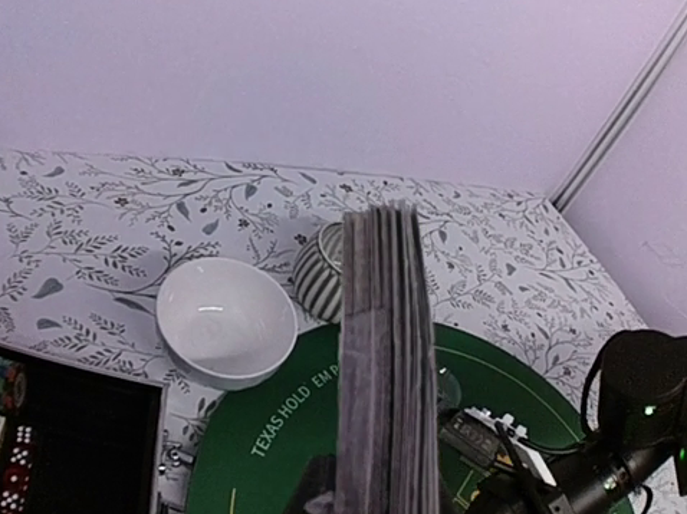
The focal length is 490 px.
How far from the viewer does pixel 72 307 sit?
0.392m

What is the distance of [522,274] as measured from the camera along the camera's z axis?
70.7 cm

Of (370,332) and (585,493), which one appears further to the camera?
(585,493)

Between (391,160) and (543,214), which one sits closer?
(391,160)

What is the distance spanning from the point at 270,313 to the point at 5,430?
0.239 meters

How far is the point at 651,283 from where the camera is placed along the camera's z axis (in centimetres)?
80.5

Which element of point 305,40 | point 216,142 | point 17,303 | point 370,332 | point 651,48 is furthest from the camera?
point 651,48

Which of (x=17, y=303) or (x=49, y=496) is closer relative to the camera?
(x=49, y=496)

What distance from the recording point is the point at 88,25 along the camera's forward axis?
42.2cm

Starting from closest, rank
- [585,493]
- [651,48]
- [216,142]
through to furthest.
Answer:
1. [585,493]
2. [216,142]
3. [651,48]

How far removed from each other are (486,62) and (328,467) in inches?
27.10

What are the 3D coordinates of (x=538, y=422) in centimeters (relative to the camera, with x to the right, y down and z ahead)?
(21.8, 19.1, 50.5)

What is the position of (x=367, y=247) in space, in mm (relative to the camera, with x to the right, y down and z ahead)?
(5, -2, 99)

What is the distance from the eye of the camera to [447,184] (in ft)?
2.660

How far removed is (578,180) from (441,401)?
68.0 cm

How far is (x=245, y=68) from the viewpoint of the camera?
1.760ft

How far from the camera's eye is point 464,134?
75.3cm

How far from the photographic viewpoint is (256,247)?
0.538m

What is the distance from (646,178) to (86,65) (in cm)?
93.7

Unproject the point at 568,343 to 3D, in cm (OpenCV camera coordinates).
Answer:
(31.3, 12.5, 63.0)

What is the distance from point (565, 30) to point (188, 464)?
75.3 cm

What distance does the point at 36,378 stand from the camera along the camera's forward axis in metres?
0.316

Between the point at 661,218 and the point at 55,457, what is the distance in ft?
3.160
